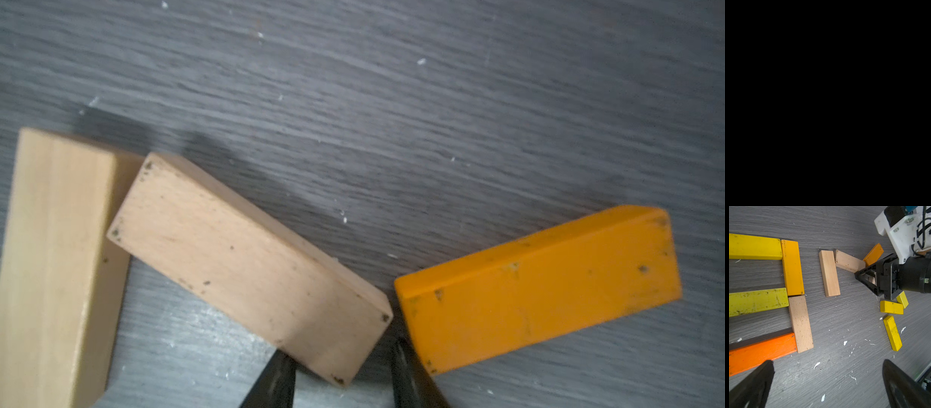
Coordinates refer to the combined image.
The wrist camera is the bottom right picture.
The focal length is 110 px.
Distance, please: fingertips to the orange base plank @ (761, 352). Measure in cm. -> About 12 cm
